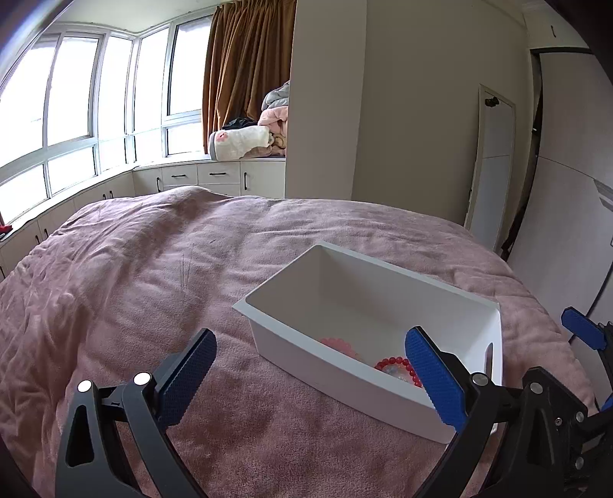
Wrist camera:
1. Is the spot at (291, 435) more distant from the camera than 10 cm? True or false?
true
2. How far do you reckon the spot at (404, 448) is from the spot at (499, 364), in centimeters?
13.5 cm
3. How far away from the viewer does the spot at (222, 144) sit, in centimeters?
141.1 cm
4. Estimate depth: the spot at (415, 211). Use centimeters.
135.7 cm
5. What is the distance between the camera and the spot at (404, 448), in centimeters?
18.3 cm
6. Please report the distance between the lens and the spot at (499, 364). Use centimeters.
16.7 cm
